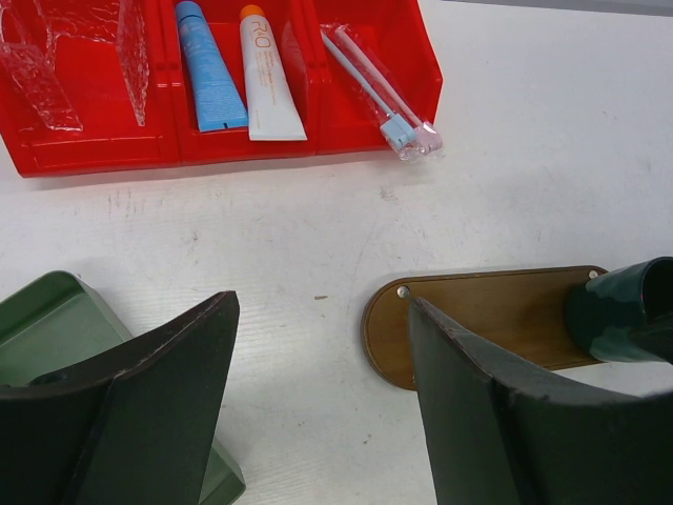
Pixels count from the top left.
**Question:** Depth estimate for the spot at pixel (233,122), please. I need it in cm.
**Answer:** 35.4 cm from the camera.

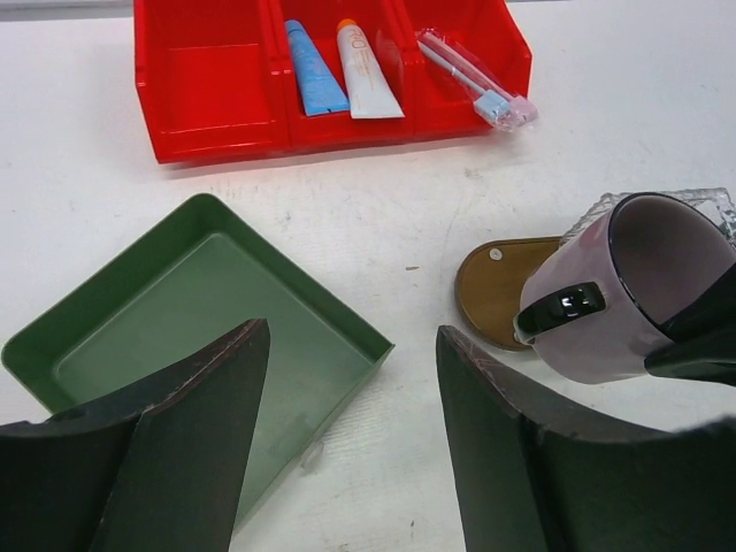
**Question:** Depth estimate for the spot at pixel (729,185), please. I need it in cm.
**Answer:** 50.2 cm from the camera.

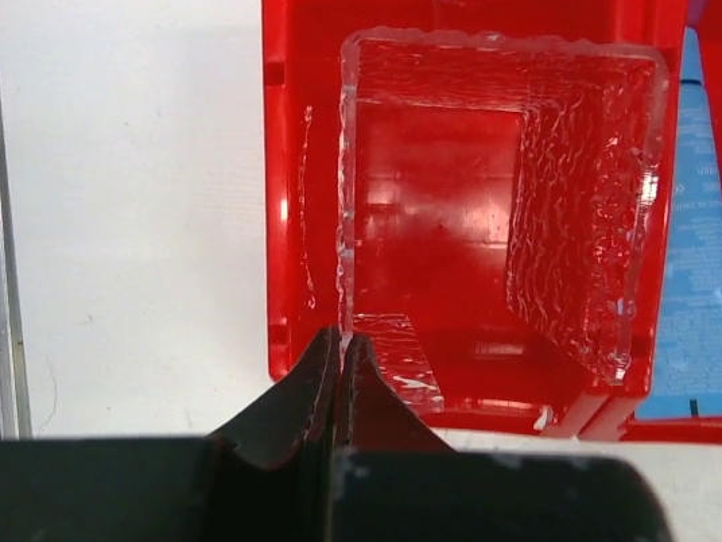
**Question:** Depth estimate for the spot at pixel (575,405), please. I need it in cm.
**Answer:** 18.9 cm from the camera.

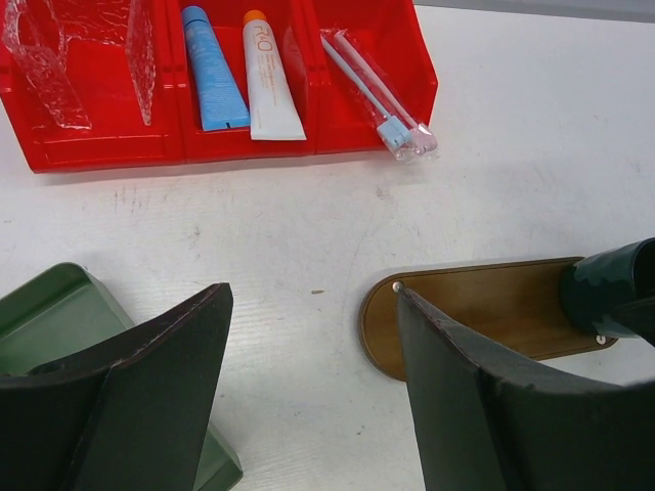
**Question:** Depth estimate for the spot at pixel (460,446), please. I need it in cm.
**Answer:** 7.8 cm from the camera.

